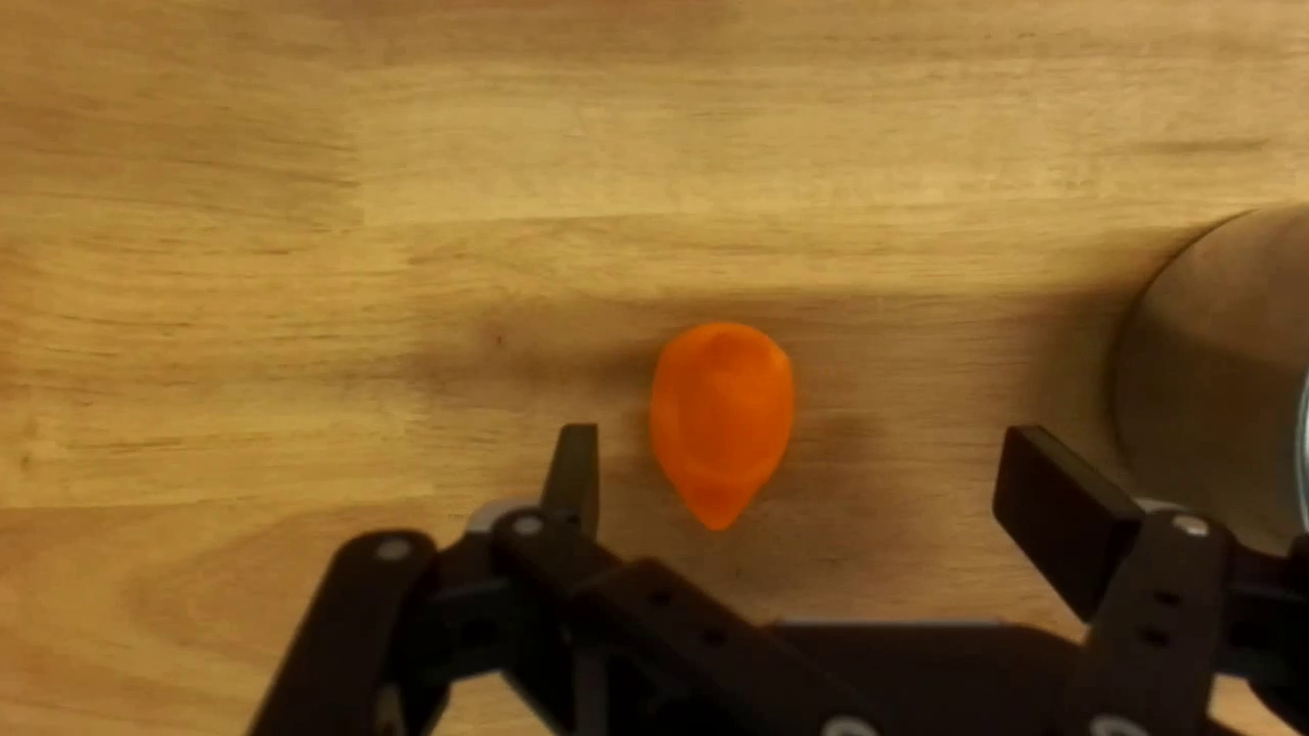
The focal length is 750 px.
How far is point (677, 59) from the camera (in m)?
0.192
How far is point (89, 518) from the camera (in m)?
0.214
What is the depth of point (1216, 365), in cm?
15.5
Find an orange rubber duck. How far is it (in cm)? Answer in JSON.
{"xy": [724, 384], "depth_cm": 18.0}
